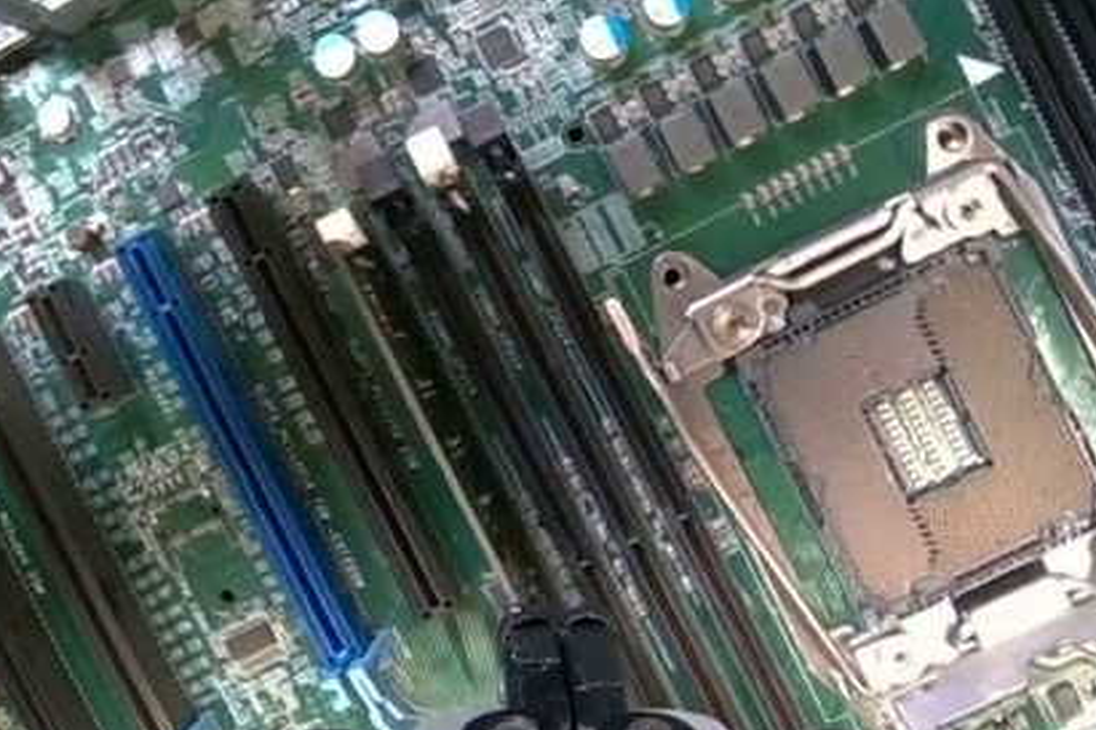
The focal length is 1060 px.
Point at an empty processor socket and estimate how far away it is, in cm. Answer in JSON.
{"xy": [926, 434], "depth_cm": 19.7}
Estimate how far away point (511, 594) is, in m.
0.206
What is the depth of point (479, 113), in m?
0.182
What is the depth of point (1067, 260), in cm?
18.9
